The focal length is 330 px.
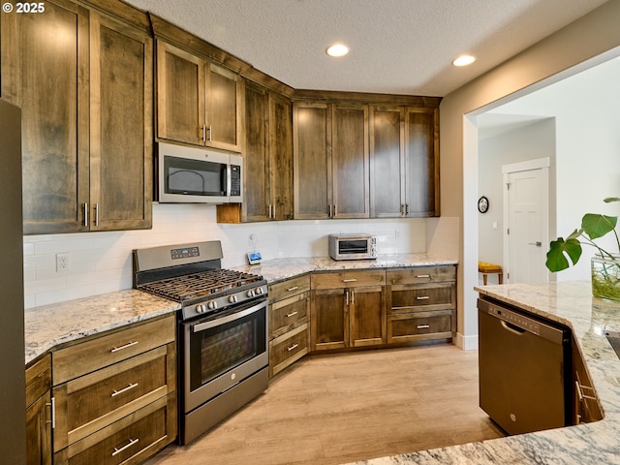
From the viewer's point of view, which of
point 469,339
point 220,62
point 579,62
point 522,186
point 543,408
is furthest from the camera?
point 522,186

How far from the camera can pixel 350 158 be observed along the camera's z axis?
3.55 meters

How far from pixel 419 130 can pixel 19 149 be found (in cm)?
353

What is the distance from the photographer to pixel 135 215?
6.59ft

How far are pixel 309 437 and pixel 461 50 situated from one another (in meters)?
2.99

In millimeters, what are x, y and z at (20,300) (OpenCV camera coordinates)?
(-931, 220, 1061)

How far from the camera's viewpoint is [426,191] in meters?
3.73

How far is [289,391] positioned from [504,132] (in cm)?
516

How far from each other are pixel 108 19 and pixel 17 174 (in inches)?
52.9

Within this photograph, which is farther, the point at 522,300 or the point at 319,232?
the point at 319,232

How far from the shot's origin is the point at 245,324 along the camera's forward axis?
2346mm

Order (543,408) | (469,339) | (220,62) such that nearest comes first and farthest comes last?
(543,408) → (220,62) → (469,339)

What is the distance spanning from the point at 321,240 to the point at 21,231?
298 centimetres

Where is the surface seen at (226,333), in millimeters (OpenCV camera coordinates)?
(-558, 674, 2195)

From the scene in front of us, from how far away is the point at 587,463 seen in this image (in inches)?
26.5

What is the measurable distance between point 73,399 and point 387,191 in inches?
124

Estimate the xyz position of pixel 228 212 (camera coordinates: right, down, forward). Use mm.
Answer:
(-722, -175, 2906)

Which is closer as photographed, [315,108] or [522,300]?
[522,300]

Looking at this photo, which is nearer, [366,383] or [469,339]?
[366,383]

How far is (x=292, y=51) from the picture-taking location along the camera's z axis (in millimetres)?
2553

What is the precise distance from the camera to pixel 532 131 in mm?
4738

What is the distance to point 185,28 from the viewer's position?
7.23ft

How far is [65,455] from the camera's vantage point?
4.80 ft
